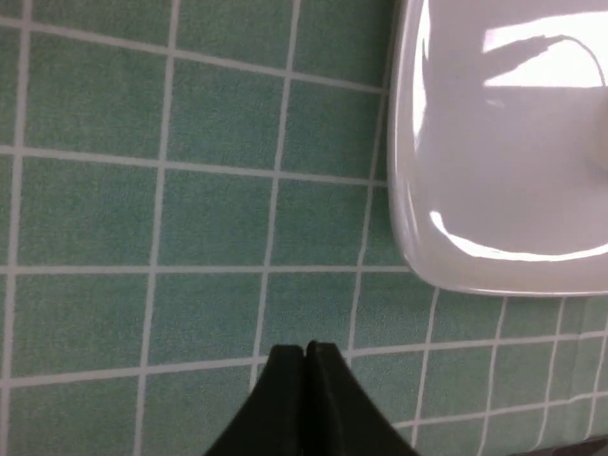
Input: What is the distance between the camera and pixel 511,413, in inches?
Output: 13.1 in
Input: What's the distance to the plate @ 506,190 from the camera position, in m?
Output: 0.292 m
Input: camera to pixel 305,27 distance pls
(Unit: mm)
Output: 235 mm
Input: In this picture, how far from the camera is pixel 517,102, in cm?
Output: 28.6 cm
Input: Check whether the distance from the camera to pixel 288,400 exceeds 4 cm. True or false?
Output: true
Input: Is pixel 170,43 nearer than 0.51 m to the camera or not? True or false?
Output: true
